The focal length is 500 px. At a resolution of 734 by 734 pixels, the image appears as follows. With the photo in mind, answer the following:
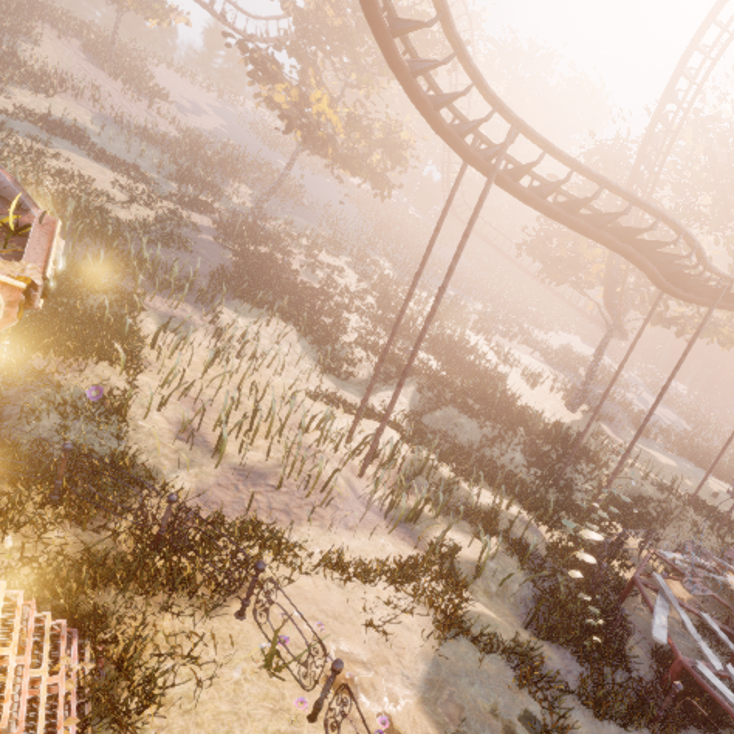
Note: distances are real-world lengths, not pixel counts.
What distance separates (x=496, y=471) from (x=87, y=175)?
23.9 meters

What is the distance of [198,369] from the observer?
15.5m

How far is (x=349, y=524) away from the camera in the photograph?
452 inches

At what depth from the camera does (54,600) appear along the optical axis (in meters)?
7.38

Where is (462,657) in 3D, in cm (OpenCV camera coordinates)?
(175, 532, 857)

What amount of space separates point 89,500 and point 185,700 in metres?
4.04

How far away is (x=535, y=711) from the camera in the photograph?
25.5ft

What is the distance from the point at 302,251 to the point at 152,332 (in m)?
18.3

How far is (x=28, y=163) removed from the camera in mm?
24703

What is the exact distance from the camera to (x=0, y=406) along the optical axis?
10.6m

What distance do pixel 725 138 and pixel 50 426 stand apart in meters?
32.1

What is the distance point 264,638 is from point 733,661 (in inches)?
461

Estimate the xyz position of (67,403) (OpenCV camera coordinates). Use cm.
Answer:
(-628, 83, 1124)

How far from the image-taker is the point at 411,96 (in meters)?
11.5

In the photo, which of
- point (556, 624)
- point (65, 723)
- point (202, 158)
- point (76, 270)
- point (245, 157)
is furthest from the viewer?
point (245, 157)

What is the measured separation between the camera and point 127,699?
5821 mm

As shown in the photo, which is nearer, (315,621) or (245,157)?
(315,621)

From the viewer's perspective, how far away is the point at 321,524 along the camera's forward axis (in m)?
11.1

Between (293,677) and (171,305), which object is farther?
(171,305)

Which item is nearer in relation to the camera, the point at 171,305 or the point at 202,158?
the point at 171,305

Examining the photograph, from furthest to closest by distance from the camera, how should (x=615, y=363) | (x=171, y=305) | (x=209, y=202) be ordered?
(x=615, y=363) > (x=209, y=202) > (x=171, y=305)

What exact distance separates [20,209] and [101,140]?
3298cm

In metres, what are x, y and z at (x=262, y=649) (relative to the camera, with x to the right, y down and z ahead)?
(-1.45, 4.00, 6.91)
